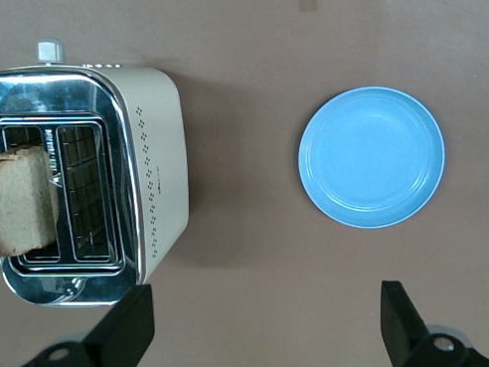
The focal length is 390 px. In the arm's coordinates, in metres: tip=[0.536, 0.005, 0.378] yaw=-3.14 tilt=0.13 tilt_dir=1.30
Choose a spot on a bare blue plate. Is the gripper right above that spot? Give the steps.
Bare blue plate: at (371, 156)
Where the gripper would land: (296, 131)
Offset right in the image: about 0.104 m
Offset up in the image: about -0.036 m
Image right, in the arm's axes = (cos(yaw), sin(yaw)) = (cos(-3.14), sin(-3.14)) = (-1.000, -0.002)
Image up, in the arm's axes = (-sin(yaw), cos(yaw)) = (0.002, -1.000)
Move = offset right * image right + offset up * image up = 0.104 * (-1.000, -0.002) + (-0.036) * (0.002, -1.000) = (-0.104, 0.036) m
New position = tip + move = (0.536, 0.005) + (-0.104, 0.036) = (0.432, 0.041) m
Length of the move = sqrt((-0.104)^2 + 0.036^2) = 0.110 m
Lined up (within 0.02 m)? 0.110 >= 0.02, so no
